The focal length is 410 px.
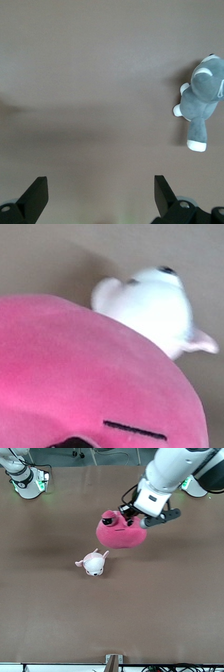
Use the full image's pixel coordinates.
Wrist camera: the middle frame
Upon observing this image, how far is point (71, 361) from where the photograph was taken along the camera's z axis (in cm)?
19.8

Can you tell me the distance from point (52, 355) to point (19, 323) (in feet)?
0.090

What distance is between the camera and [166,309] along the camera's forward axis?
0.437 metres

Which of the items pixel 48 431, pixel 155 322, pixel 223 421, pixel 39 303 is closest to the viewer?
pixel 48 431

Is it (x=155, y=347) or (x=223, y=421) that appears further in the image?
(x=223, y=421)

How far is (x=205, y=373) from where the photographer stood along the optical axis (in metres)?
0.657

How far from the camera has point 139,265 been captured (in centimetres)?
57.9

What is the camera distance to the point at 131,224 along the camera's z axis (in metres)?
0.560

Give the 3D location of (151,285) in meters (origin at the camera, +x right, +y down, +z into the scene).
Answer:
(0.041, -0.053, 0.444)

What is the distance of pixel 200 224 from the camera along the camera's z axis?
0.587 meters

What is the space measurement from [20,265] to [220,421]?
0.411m

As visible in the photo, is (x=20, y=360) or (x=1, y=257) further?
(x=1, y=257)

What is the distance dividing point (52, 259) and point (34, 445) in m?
0.398

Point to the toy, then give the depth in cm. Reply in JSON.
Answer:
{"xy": [49, 399], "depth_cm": 18.4}

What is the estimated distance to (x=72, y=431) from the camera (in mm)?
178

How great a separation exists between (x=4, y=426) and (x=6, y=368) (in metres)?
0.028

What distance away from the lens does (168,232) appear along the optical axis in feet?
1.895

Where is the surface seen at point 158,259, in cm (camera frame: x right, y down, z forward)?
(6.4, -10.5, 58.4)
